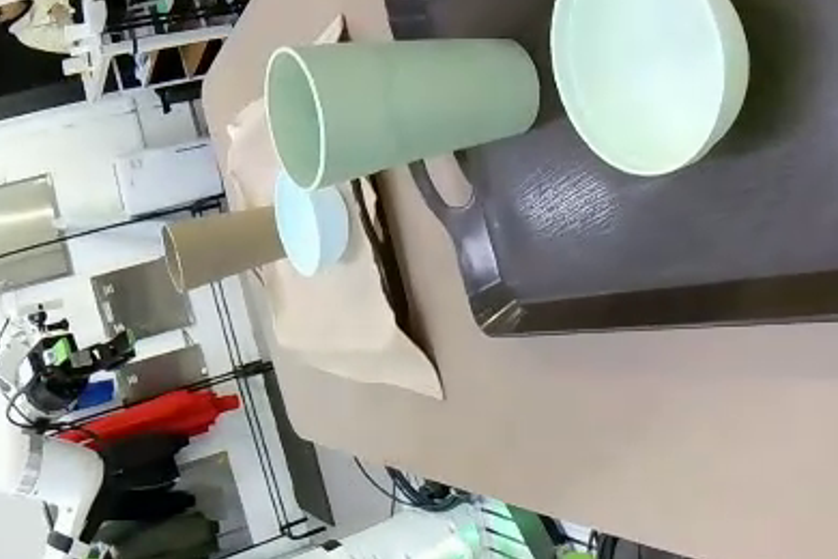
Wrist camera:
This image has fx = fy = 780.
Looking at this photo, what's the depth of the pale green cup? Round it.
About 43 cm.
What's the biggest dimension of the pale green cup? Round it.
It's about 18 cm long.
